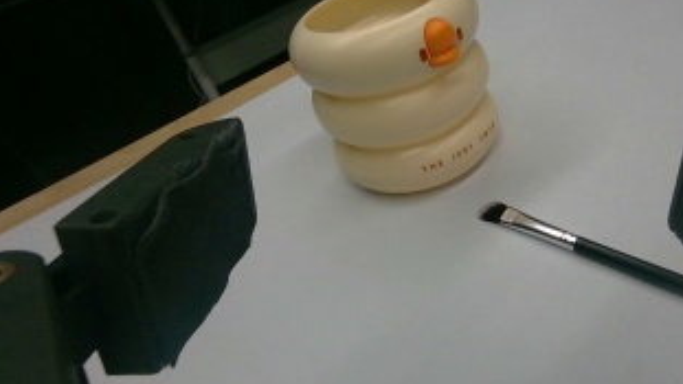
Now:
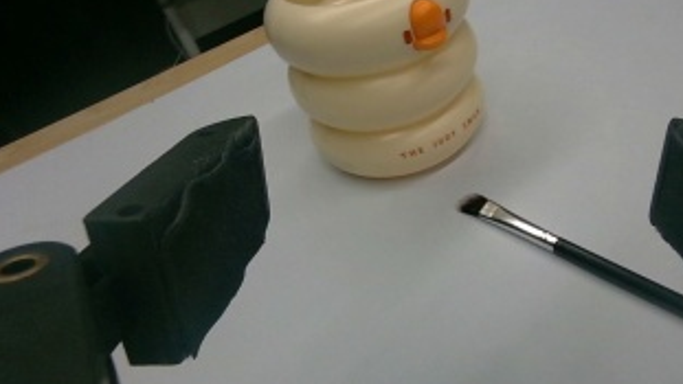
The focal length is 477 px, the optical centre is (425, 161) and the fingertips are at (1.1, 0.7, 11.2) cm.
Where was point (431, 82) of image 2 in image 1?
[447, 97]
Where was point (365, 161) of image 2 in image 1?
[387, 177]
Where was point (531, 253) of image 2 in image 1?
[552, 253]
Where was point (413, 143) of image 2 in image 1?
[433, 157]
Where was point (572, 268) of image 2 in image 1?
[594, 266]
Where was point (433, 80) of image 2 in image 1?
[449, 95]
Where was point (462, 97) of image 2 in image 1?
[477, 112]
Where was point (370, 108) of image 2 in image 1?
[390, 125]
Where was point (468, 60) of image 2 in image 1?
[481, 77]
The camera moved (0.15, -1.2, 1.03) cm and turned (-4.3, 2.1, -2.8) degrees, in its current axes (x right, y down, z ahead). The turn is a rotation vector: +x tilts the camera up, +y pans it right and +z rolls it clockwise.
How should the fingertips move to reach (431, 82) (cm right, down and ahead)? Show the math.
Same point in image 1: (447, 97)
Lens distortion: small
Without the rotation = (447, 97) rotated by (4.3, -2.1, 2.8) degrees = (434, 61)
Disparity in y = 61 - 82 = -21 px
Pixels from centre = 61 - 161 = -100 px
Depth = (focal length * move down - pixels from centre * move ahead) / disparity = (477 * (-1.2) - (-100) * 1.03) / (-21) = (-572.4 - (-103)) / (-21) = -469.4 / (-21) = 22.4 cm
Right of the camera = (x - centre x) * depth / focal length = (431 - 425) * 22.4 / 477 = 0.3 cm
Down from the camera = (y - centre y) * depth / focal length = (82 - 161) * 22.4 / 477 = -3.7 cm
Offset = (right, down, depth) - fingertips = (0.3, -3.7, 22.4) - (1.1, 0.7, 11.2) = (-0.8, -4.4, 11.2) cm
If I closed now, would that point be between the fingertips? no
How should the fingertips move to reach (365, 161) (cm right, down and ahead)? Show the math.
Same point in image 1: (387, 177)
Lens distortion: small
Without the rotation = (387, 177) rotated by (4.3, -2.1, 2.8) degrees = (369, 139)
Disparity in y = 139 - 161 = -22 px
Pixels from centre = 139 - 161 = -22 px
Depth = (focal length * move down - pixels from centre * move ahead) / disparity = (477 * (-1.2) - (-22) * 1.03) / (-22) = (-572.4 - (-22.66)) / (-22) = -549.74 / (-22) = 25.0 cm
Right of the camera = (x - centre x) * depth / focal length = (365 - 425) * 25.0 / 477 = -3.1 cm
Down from the camera = (y - centre y) * depth / focal length = (161 - 161) * 25.0 / 477 = 0.0 cm
Offset = (right, down, depth) - fingertips = (-3.1, 0.0, 25.0) - (1.1, 0.7, 11.2) = (-4.2, -0.7, 13.8) cm
If I closed now, would that point be between the fingertips? no
